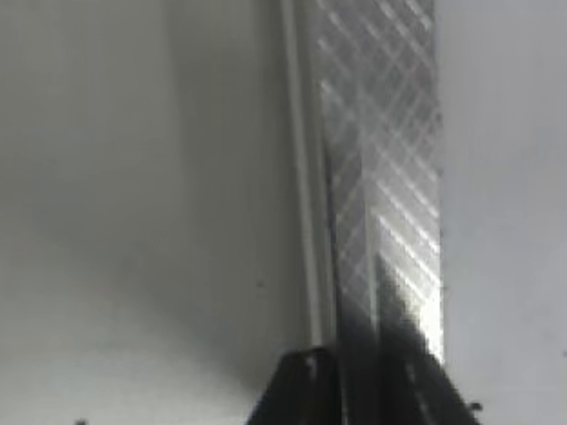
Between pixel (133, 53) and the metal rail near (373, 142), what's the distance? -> 3.0 centimeters
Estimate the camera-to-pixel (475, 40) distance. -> 10.7 centimeters
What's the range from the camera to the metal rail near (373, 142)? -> 10.6 centimeters
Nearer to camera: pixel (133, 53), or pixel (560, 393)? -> pixel (133, 53)
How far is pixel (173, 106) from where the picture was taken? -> 10.7 centimeters
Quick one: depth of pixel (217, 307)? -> 11.7 centimeters
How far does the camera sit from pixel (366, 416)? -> 11.8 centimeters
